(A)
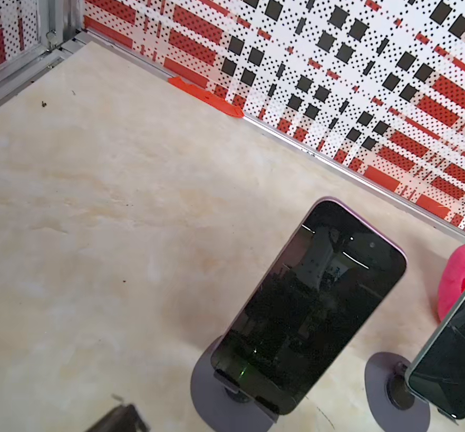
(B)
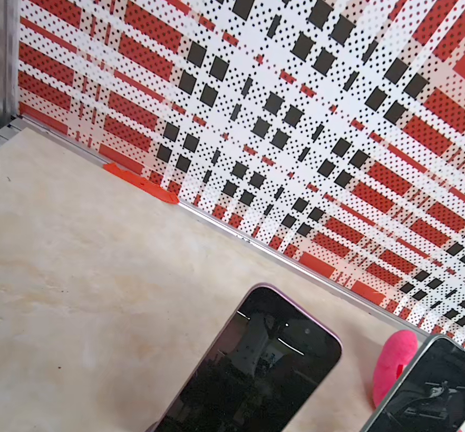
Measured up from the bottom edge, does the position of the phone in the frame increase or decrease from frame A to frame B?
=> Decrease.
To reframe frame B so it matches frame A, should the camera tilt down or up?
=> Down.
